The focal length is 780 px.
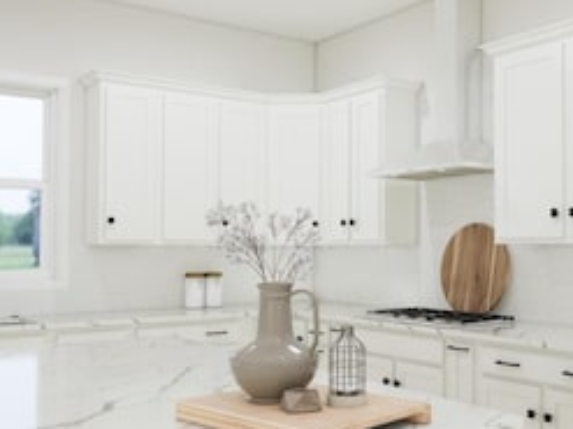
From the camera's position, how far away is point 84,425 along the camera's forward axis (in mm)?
1918

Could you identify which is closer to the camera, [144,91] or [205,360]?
[205,360]

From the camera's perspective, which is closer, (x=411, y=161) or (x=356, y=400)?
(x=356, y=400)

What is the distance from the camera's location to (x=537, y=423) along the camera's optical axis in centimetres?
343

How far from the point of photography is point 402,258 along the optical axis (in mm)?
5281

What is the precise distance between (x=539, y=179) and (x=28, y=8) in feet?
11.1

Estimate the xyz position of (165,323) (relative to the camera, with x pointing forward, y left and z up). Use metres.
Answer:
(5.01, 0.71, -0.68)

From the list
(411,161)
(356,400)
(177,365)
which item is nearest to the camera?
(356,400)

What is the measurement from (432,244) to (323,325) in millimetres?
872

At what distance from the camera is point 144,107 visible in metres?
5.32

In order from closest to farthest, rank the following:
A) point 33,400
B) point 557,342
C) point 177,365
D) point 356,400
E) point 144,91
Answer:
point 356,400, point 33,400, point 177,365, point 557,342, point 144,91

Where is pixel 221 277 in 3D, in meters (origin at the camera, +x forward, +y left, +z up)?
(5.68, 0.43, -0.44)

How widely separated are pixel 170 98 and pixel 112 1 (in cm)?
77

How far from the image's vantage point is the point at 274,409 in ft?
5.91

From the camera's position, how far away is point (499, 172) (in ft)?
13.1

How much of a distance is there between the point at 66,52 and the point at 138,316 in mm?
1775

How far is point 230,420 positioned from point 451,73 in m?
3.27

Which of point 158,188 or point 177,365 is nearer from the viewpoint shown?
point 177,365

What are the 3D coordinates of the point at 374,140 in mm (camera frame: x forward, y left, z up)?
(5045, -584, 483)

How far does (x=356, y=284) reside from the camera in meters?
5.73

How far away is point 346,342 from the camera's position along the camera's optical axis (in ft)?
5.94

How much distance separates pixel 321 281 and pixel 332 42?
1868 mm

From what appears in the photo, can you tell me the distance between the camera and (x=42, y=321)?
4831mm
